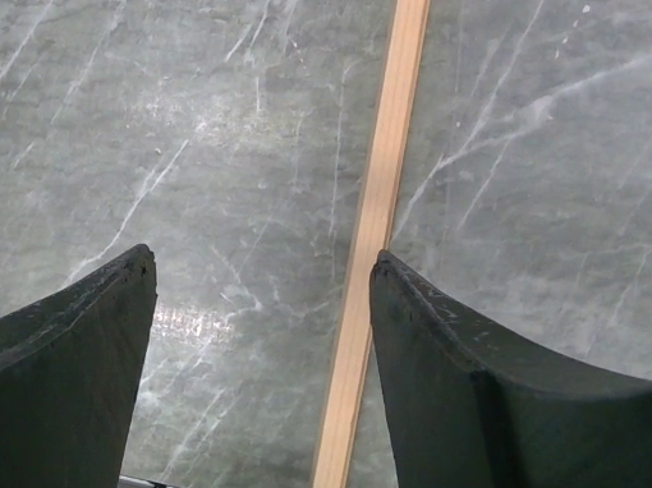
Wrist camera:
Depth to the wood strip at (386, 174), please. Measure in centimeters. 28.9 cm
For alignment with the wood strip at (386, 174), what lateral step should the arm take? Measure in centimeters. Right: 5.8 cm
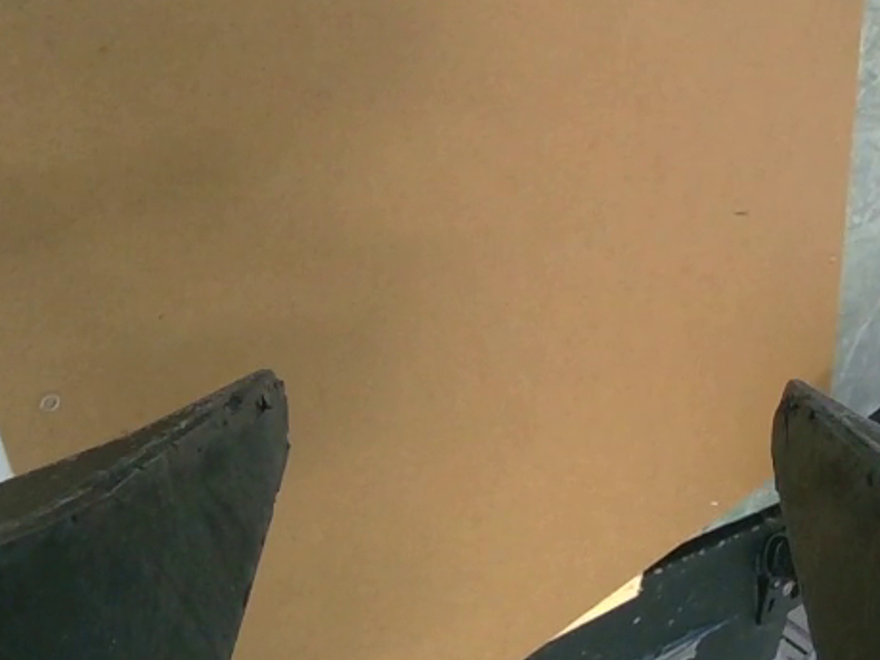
Depth to the brown backing board at (410, 150), please. Measure in centimeters. 26.9 cm
For alignment with the brown backing board at (410, 150), what lateral step should the arm take? Measure in centimeters. Left: 4.5 cm
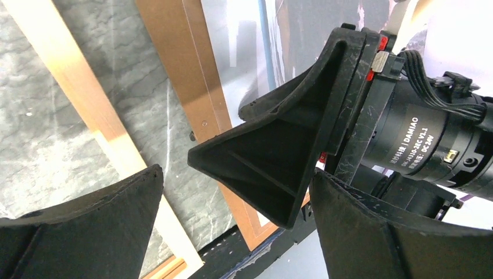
Depth to the wood strip at (46, 32), please. Measure in centimeters. 13.3 cm
For alignment with the wood strip at (46, 32), what lateral step should the arm take? Measure in centimeters. Left: 10.1 cm
